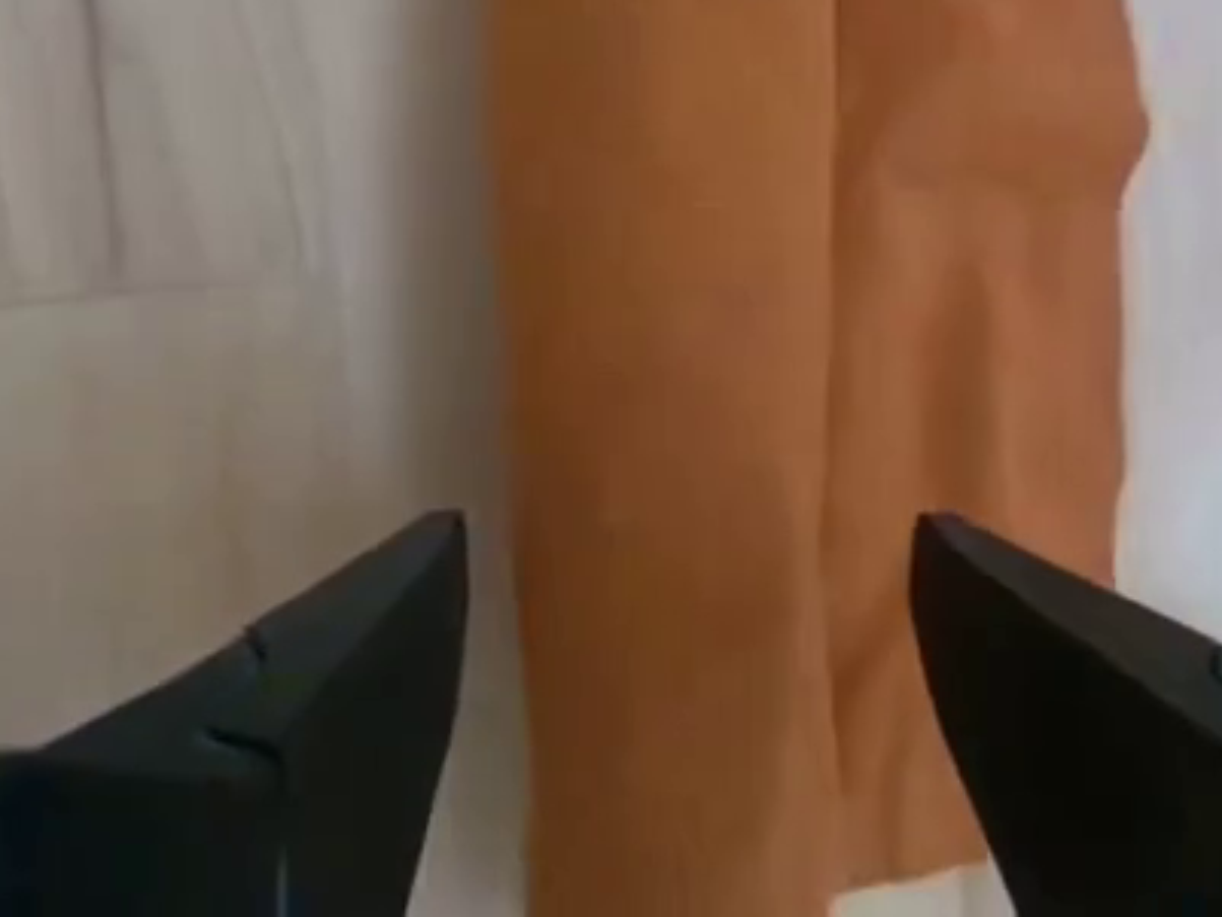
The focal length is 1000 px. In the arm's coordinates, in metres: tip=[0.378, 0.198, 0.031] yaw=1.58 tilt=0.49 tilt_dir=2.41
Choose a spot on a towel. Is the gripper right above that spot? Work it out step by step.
Towel: pixel (796, 342)
Spot straight below the gripper: (643, 523)
Offset right in the picture ≈ 0.021 m
Offset up in the picture ≈ 0.022 m
Picture right, in the arm's axes = (cos(yaw), sin(yaw)) = (cos(1.58), sin(1.58)) = (-0.009, 1.000)
Picture up, in the arm's axes = (-sin(yaw), cos(yaw)) = (-1.000, -0.009)
Move = offset right × picture right + offset up × picture up = 0.021 × (-0.009, 1.000) + 0.022 × (-1.000, -0.009) = (-0.022, 0.021) m
Goal = tip + move = (0.378, 0.198) + (-0.022, 0.021) = (0.356, 0.219) m
Length of the move = √((-0.022)² + 0.021²) = 0.030 m
Lined up (within 0.02 m)? 0.030 ≥ 0.02, so no
